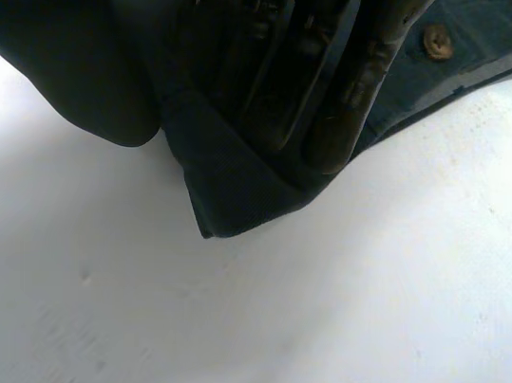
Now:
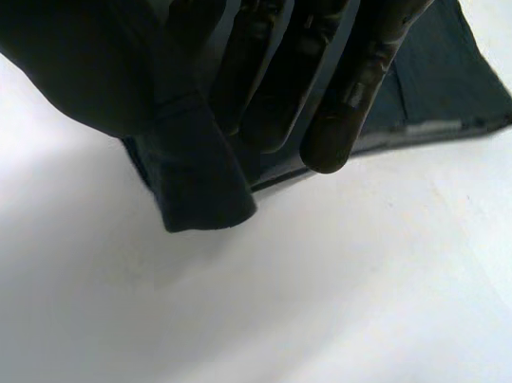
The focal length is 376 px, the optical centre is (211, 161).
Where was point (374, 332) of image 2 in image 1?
out of view
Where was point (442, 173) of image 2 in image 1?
out of view
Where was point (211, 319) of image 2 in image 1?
out of view
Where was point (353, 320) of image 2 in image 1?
out of view
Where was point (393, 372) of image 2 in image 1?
out of view
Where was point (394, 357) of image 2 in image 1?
out of view
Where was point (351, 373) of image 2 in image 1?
out of view
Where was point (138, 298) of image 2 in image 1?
out of view
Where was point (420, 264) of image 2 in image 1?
out of view
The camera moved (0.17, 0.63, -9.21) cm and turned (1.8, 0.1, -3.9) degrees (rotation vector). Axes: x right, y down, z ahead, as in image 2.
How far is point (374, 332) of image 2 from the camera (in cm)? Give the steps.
In image 1: out of view, so can't triangulate
Depth ~ 22.9 cm
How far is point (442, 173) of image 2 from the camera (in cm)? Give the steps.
In image 1: out of view, so can't triangulate
Depth ~ 29.3 cm
